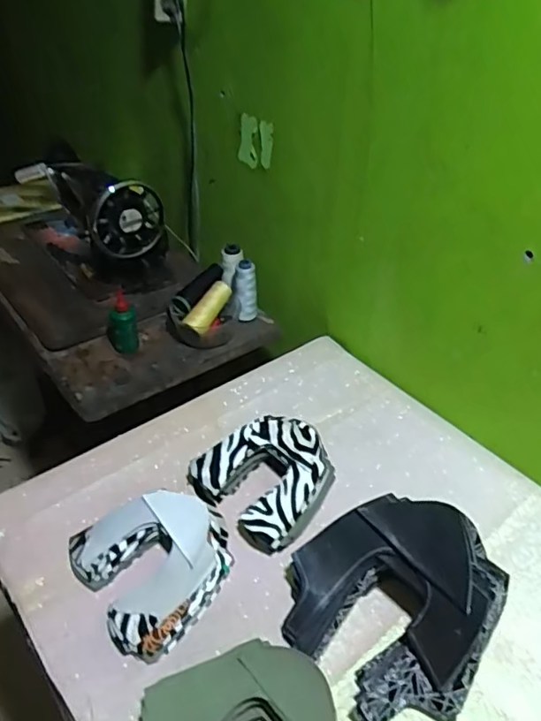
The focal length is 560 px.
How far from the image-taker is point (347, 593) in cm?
59.0

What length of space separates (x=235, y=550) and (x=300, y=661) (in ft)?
0.56

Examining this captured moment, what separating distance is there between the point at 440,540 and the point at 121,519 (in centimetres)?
35.6

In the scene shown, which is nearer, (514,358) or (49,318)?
(514,358)

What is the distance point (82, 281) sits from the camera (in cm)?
104.6

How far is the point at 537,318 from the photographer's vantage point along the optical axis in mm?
665

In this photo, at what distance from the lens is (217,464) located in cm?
71.4

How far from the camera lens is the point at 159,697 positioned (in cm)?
51.5

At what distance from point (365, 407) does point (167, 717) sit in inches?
19.39

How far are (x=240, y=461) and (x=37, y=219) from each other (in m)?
0.82

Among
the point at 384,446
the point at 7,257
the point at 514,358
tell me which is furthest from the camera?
the point at 7,257

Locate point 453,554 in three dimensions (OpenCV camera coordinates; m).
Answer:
(0.182, 0.194, 0.557)

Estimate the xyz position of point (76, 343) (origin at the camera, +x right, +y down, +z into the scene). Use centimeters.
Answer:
(-33.0, -2.9, 94.9)

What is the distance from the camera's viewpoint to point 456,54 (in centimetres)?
61.1

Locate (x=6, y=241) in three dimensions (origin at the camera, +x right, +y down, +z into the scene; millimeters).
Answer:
(-530, -239, 1121)

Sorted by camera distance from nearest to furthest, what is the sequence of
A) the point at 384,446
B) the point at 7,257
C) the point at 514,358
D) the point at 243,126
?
the point at 514,358
the point at 384,446
the point at 243,126
the point at 7,257

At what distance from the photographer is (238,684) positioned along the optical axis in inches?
20.36

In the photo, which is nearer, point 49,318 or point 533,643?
point 533,643

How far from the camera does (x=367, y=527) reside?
60.3 cm

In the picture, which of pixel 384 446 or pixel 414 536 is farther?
pixel 384 446

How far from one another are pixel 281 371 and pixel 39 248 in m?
0.59

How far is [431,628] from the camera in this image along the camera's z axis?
0.54 meters

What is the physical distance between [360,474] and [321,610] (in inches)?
8.90
